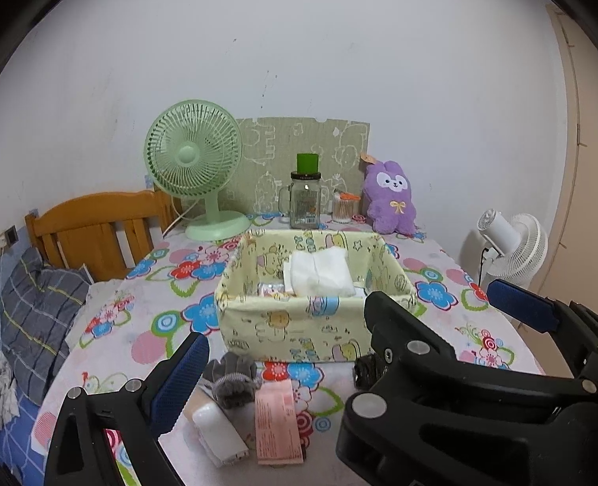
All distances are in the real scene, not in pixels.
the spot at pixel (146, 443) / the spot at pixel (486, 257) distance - 89.0 centimetres
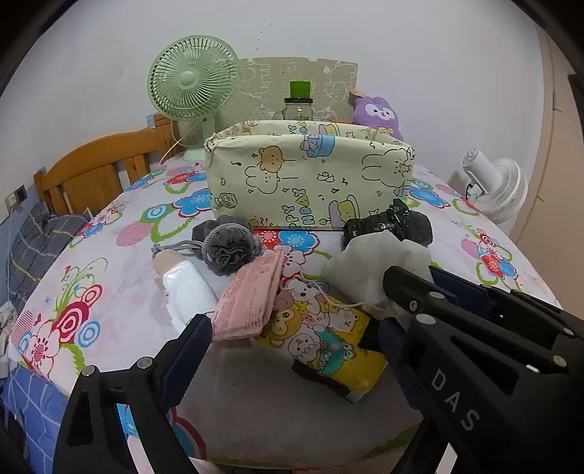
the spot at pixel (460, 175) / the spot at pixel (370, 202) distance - 83.2 centimetres
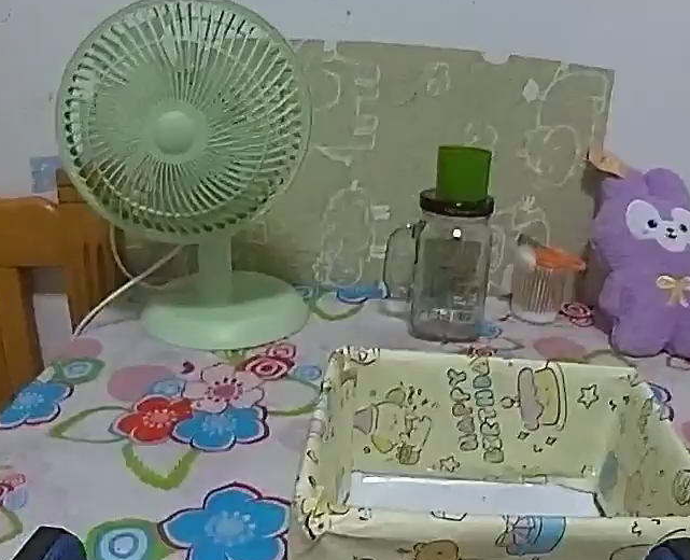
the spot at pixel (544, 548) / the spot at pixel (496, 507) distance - 14.1 centimetres
